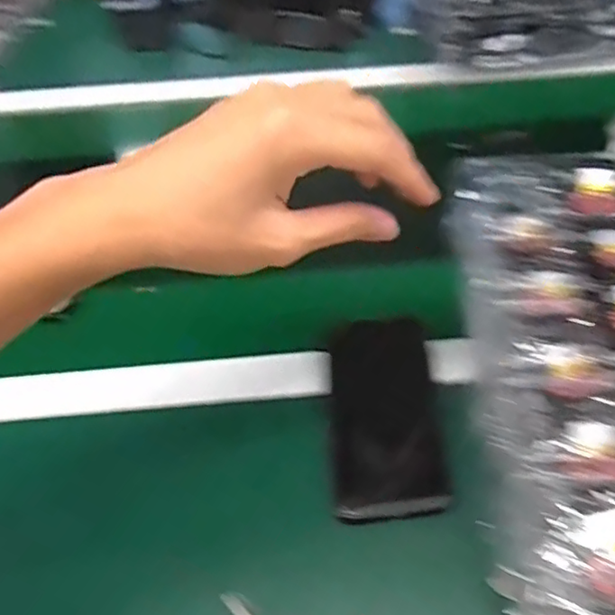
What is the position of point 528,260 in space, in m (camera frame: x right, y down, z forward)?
(0.130, -0.026, 0.352)

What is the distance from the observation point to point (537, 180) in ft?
1.27

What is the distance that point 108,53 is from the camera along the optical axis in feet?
3.08

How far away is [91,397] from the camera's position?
482 millimetres

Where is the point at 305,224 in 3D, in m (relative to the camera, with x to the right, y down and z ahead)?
(0.002, -0.037, 0.320)

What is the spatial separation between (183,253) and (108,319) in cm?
28.4

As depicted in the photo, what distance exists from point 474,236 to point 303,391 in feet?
0.54

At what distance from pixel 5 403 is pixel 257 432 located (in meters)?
0.18

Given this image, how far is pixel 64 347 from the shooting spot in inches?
22.20

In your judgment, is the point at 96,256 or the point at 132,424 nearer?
the point at 96,256

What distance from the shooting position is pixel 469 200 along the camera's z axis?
39.0cm

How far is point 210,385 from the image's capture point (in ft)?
1.53

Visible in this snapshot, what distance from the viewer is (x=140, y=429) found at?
46.6cm

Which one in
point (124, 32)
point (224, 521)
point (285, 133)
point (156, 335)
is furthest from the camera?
point (124, 32)

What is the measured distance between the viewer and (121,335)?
573mm

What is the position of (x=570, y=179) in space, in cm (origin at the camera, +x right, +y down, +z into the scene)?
(16.5, -7.8, 38.0)

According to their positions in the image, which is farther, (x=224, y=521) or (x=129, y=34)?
(x=129, y=34)

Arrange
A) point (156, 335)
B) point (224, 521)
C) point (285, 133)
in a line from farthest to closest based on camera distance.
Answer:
point (156, 335), point (224, 521), point (285, 133)

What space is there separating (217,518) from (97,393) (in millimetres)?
126

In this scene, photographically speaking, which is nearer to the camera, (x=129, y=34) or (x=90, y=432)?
(x=90, y=432)

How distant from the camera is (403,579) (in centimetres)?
38.7

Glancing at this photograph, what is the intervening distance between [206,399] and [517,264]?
241 mm
